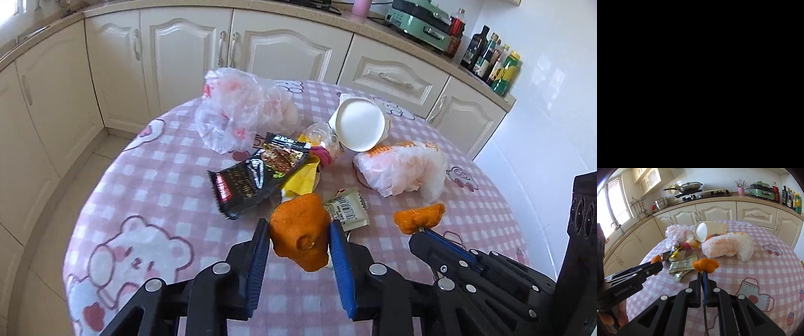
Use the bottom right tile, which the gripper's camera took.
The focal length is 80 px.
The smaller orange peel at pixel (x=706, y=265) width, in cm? ~1.9 cm
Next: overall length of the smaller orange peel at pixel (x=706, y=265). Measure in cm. ~4.0 cm
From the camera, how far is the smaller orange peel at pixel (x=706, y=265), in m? ~0.114 m
